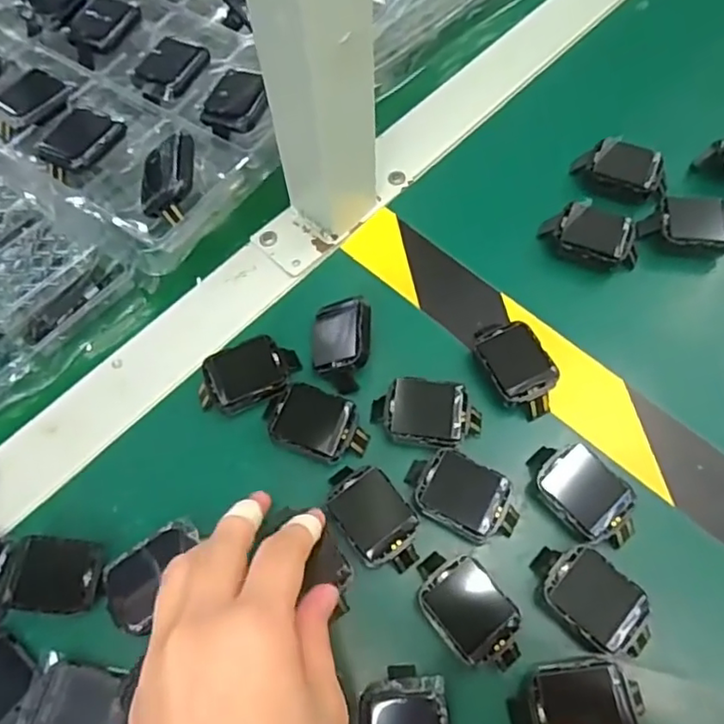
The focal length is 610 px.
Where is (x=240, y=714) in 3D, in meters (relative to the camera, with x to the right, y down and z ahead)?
(-0.036, 0.105, 0.182)

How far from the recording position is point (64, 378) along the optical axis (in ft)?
1.12

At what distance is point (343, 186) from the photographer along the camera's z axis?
32.9cm

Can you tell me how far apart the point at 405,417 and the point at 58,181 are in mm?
229

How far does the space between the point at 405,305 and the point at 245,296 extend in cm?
9.1

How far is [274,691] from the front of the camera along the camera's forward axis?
18.8 centimetres

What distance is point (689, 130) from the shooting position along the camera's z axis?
0.40 m

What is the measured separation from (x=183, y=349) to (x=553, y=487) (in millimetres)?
205

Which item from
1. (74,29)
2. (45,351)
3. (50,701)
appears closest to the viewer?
(50,701)

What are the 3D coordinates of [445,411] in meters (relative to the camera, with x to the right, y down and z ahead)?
(0.041, 0.024, 0.299)

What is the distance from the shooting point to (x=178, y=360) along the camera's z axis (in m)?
0.33

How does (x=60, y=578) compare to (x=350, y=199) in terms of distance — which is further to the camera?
(x=350, y=199)

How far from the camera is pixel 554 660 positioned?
266 mm

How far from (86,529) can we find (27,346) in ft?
0.35

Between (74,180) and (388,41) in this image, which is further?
(388,41)

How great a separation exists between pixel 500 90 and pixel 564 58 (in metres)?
0.06

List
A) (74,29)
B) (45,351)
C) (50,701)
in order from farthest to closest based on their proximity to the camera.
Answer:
(74,29) → (45,351) → (50,701)

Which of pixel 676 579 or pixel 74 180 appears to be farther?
pixel 74 180

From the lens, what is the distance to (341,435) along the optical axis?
0.30m

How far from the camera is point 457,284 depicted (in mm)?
347

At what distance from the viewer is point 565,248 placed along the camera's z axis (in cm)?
34.0

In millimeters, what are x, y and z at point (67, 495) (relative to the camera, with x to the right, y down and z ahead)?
(-148, 67, 307)

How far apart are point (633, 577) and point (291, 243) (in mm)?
249
